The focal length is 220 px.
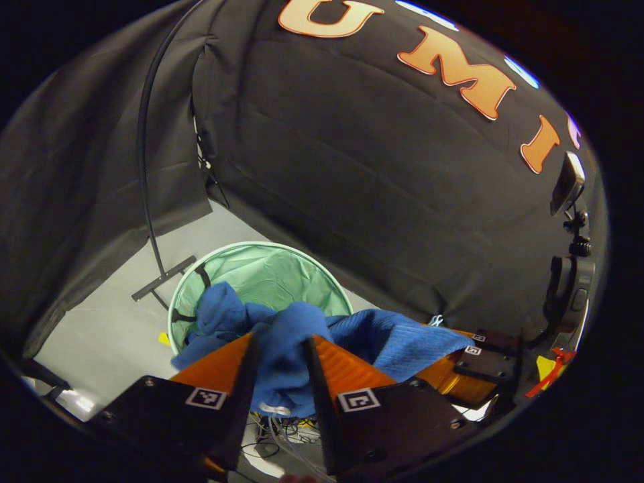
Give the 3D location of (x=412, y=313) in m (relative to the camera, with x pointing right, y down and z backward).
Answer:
(0.551, 0.475, -1.132)

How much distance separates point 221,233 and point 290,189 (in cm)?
45.0

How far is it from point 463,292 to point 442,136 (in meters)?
0.806

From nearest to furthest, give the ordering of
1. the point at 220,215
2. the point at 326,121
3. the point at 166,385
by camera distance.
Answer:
the point at 166,385
the point at 326,121
the point at 220,215

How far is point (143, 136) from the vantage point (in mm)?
278

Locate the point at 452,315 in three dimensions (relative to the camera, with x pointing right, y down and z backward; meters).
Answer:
(0.757, 0.459, -0.982)

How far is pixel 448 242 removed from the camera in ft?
2.485

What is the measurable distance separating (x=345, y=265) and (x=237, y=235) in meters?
0.565

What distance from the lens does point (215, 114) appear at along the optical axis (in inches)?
25.24

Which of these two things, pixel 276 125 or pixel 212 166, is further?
pixel 212 166

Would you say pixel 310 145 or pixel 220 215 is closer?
pixel 310 145

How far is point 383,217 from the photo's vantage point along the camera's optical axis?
784mm

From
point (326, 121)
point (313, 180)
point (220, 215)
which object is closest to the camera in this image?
point (326, 121)

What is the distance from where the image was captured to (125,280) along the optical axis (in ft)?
2.107

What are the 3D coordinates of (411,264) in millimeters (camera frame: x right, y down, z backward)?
(406, 115, -902)

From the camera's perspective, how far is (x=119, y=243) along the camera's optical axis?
0.622 meters

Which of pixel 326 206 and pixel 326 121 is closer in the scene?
pixel 326 121

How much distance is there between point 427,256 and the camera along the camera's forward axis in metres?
0.842

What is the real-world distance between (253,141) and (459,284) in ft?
3.753

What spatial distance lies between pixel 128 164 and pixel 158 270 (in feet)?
1.811

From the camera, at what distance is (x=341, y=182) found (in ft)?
2.430

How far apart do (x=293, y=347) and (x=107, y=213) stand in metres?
0.899

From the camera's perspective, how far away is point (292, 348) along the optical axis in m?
0.133
